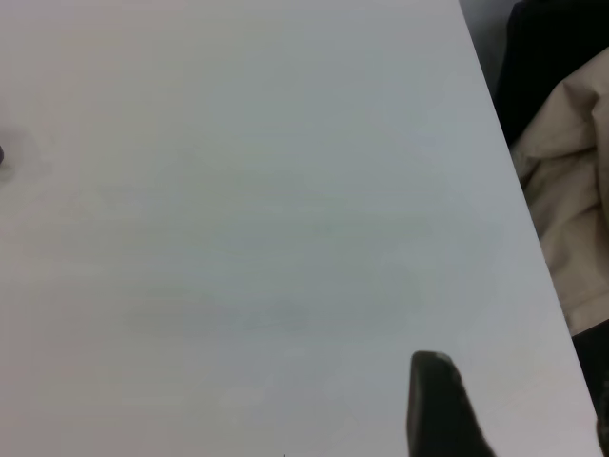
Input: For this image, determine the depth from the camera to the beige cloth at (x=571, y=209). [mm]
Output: 703
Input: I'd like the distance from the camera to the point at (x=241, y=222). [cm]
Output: 49.1
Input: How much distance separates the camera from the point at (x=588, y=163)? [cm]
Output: 69.1
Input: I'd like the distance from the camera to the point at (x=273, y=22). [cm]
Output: 62.1
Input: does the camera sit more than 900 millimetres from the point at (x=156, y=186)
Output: No
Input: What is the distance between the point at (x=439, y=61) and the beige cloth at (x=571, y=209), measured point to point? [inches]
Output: 10.1
